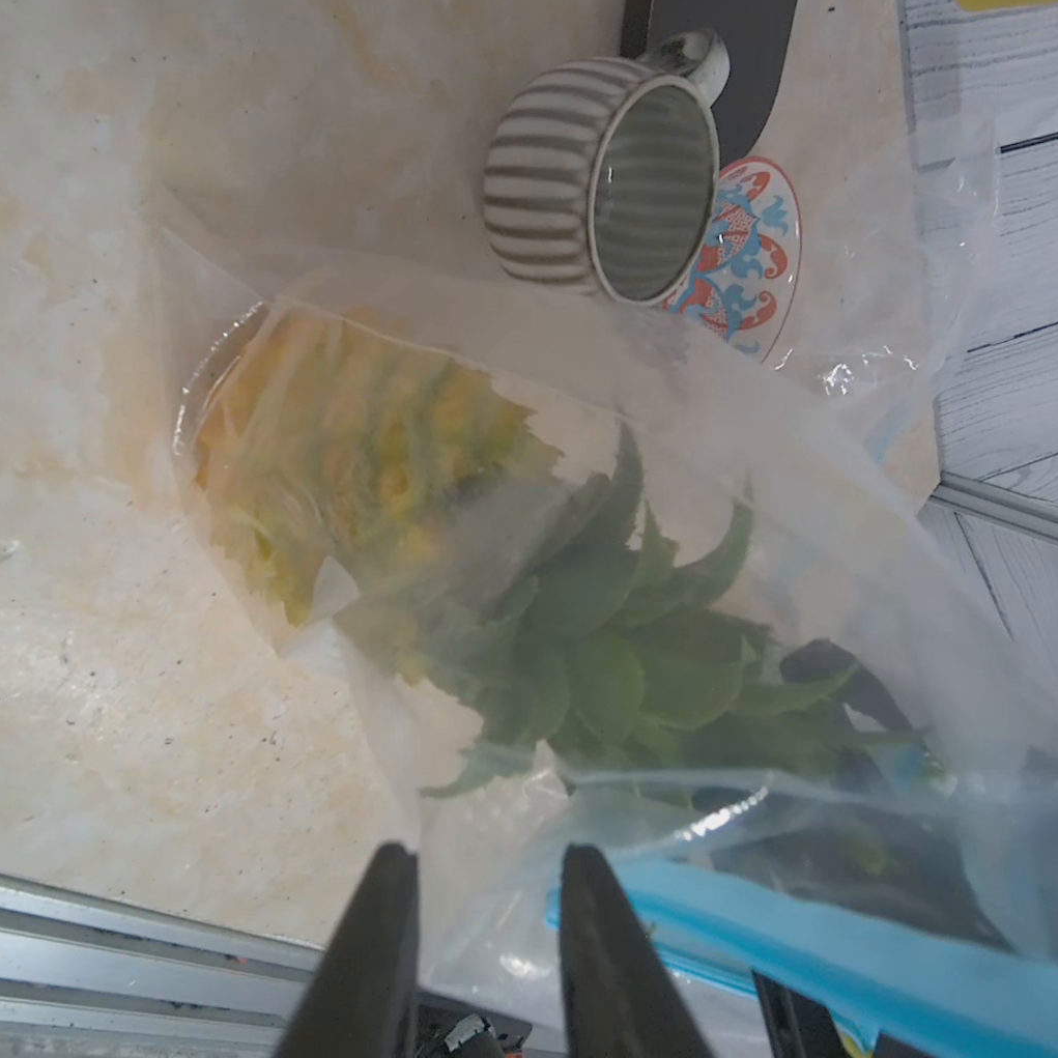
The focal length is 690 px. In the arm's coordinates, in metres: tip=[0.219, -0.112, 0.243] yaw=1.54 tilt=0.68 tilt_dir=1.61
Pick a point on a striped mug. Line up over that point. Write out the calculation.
Striped mug: pixel (574, 179)
Spot straight below the gripper: (85, 409)
Error right in the image ≈ 0.175 m
Error up in the image ≈ 0.071 m
Image right, in the arm's axes = (cos(yaw), sin(yaw)) = (cos(1.54), sin(1.54)) = (0.031, 1.000)
Image up, in the arm's axes = (-sin(yaw), cos(yaw)) = (-1.000, 0.031)
Move = error right × image right + error up × image up = 0.175 × (0.031, 1.000) + 0.071 × (-1.000, 0.031) = (-0.066, 0.177) m
New position = tip + move = (0.219, -0.112) + (-0.066, 0.177) = (0.153, 0.065) m
Distance to move = √((-0.066)² + 0.177²) = 0.189 m
Lined up to begin with (within 0.02 m)? 0.189 ≥ 0.02, so no
